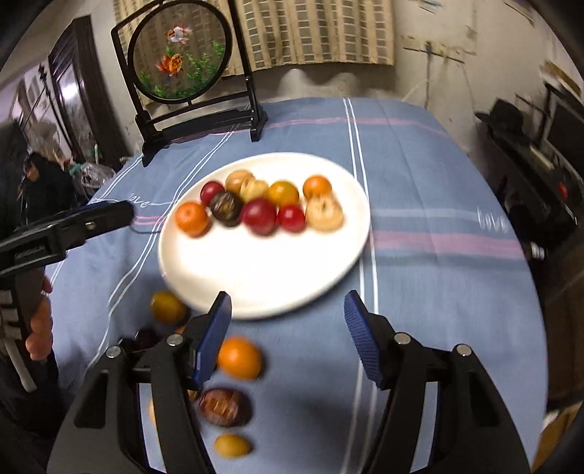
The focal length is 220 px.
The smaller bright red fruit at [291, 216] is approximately 31 millimetres in width.
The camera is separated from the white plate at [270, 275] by 229 millimetres.
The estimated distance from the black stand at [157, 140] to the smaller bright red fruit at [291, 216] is 562 millimetres.
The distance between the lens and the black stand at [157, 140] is 540 millimetres.
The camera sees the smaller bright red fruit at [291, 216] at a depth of 246 millimetres.
